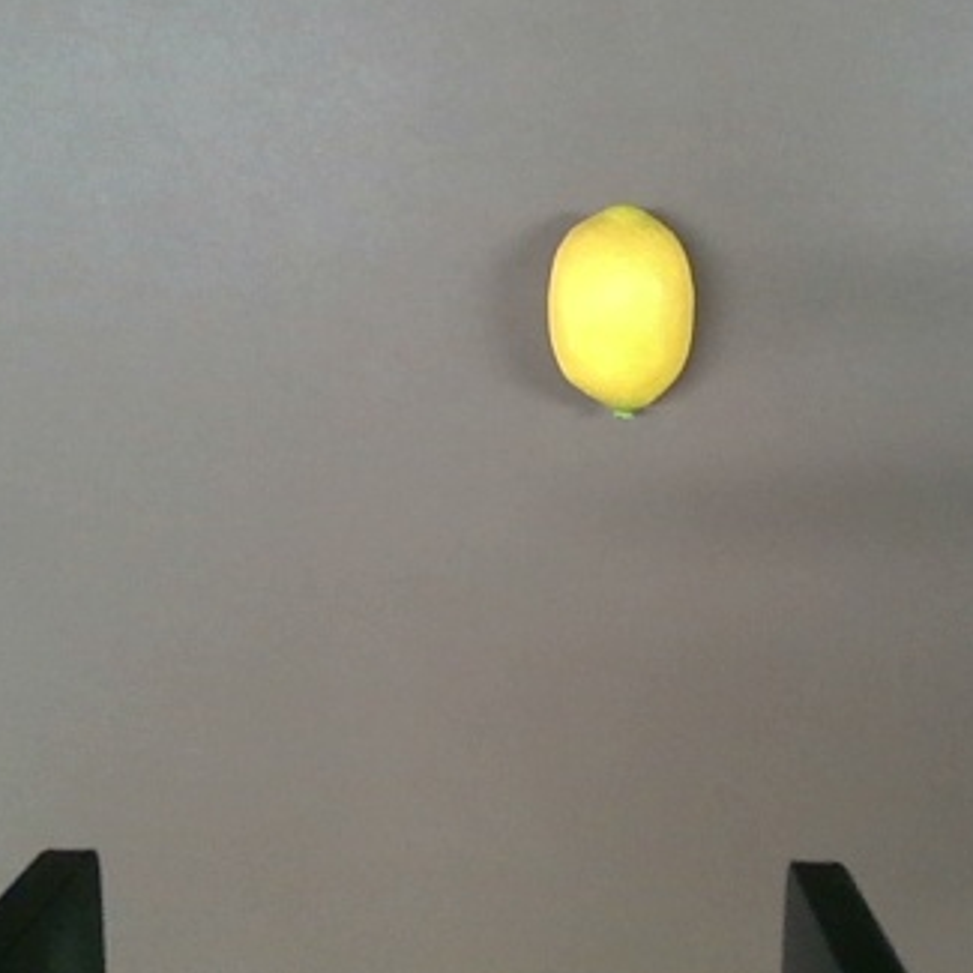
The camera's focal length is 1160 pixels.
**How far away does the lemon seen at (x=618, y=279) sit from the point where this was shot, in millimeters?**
~476 millimeters

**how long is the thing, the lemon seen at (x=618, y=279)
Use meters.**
~0.089 meters

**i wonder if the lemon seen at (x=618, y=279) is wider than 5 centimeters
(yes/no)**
yes

